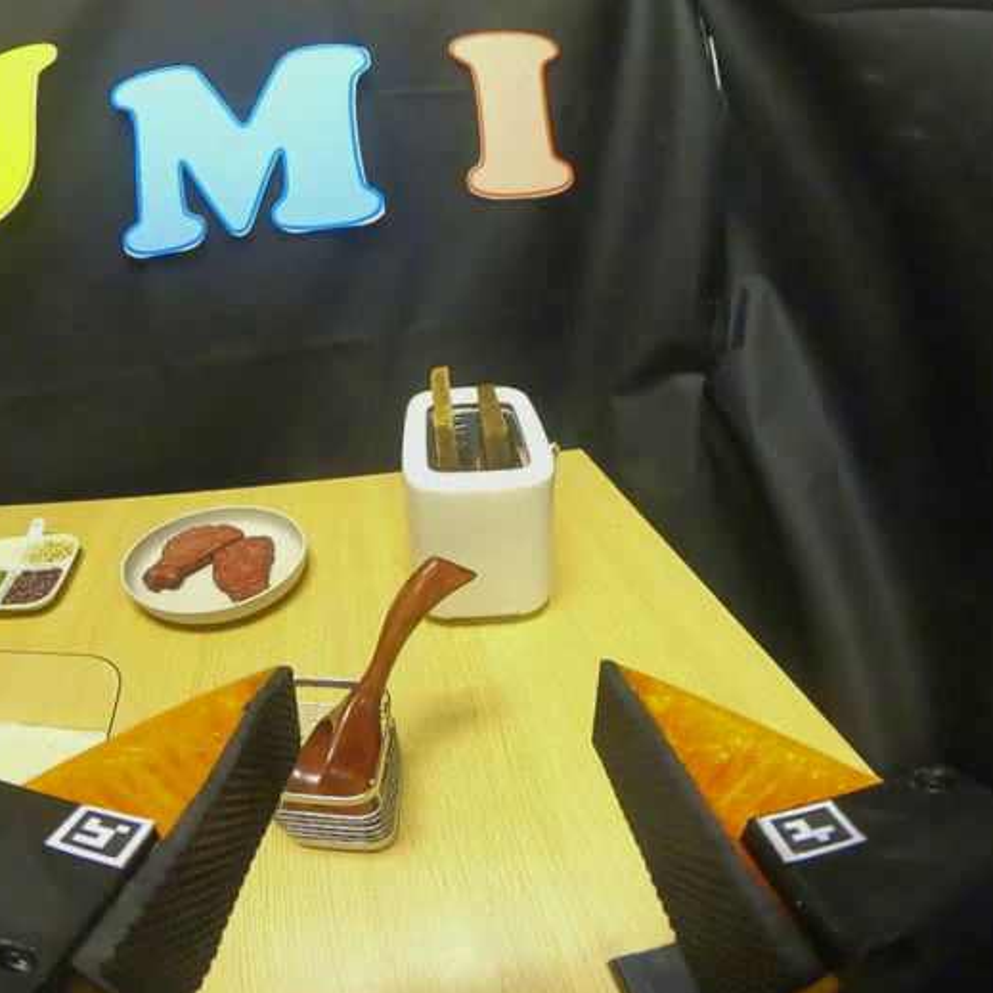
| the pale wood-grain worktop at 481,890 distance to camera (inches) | 10.1 |
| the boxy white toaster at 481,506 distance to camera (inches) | 18.3 |
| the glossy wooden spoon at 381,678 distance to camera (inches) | 12.5 |
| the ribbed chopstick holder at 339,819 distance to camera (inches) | 10.6 |
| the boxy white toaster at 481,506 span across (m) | 0.114 |
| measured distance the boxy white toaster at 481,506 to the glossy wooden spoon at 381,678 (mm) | 186 |
